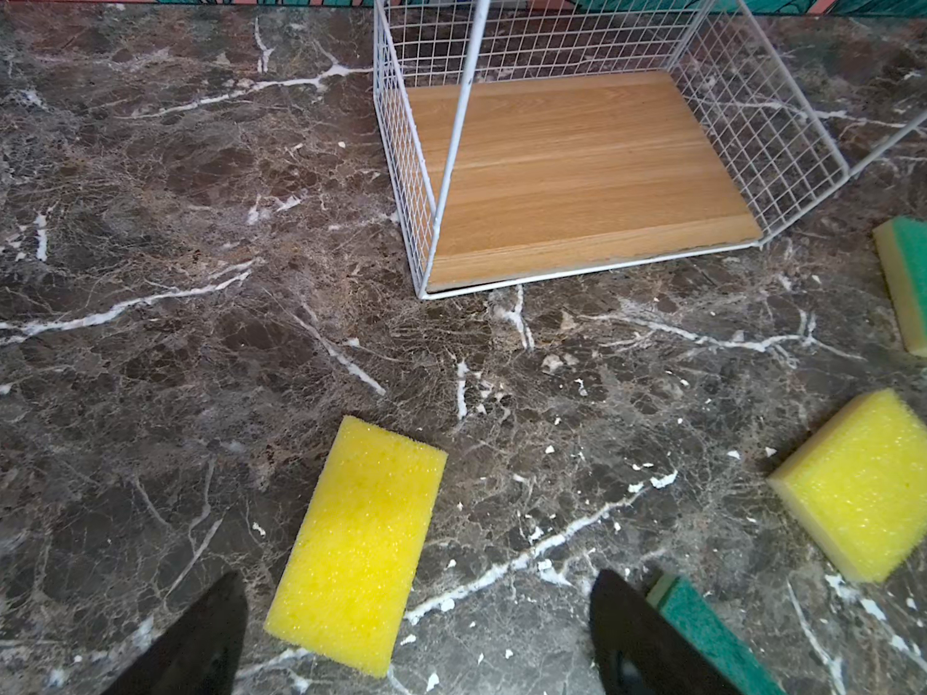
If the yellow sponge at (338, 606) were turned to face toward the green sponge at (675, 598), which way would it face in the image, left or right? right
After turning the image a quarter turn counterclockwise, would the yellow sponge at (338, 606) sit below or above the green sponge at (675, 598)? below
